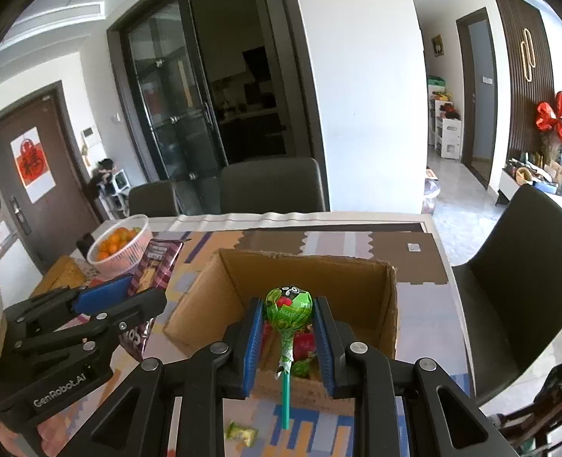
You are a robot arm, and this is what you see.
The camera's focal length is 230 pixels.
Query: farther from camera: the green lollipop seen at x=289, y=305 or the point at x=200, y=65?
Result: It's the point at x=200, y=65.
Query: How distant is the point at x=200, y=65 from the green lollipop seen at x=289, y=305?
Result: 166.9 cm or so.
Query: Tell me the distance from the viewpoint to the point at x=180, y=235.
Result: Looks like 68.1 cm.
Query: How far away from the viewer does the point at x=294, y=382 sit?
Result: Around 15.5 cm.
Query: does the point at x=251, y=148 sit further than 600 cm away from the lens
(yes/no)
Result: No.
